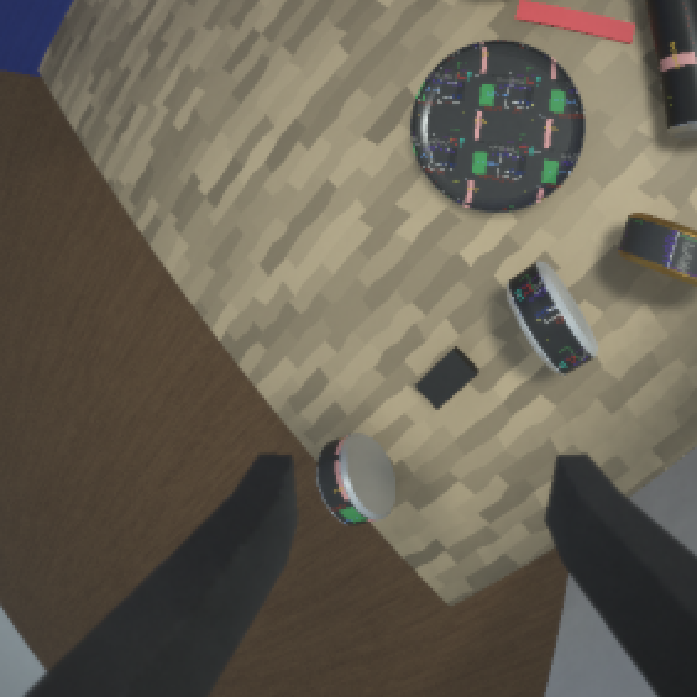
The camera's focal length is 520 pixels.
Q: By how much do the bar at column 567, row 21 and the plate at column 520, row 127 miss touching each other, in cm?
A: 2.6 cm.
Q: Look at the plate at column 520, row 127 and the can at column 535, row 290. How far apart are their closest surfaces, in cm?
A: 4.8 cm.
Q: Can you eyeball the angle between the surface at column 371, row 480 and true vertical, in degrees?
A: 0°.
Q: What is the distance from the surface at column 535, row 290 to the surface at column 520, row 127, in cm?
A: 15.0 cm.
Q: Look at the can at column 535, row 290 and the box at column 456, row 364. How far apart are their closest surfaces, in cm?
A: 6.9 cm.
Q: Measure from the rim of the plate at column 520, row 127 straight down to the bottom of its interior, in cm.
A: 1.0 cm.
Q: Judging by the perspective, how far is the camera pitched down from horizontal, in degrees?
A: 60°.
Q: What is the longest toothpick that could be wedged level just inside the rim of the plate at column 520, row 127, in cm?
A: 14.7 cm.
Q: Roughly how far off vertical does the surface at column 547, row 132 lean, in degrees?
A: 90°.
